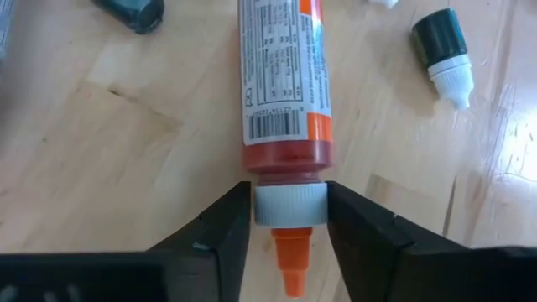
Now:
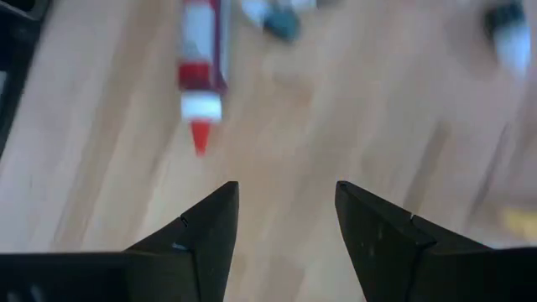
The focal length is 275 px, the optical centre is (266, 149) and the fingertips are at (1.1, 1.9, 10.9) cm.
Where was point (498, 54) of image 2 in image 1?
[437, 90]
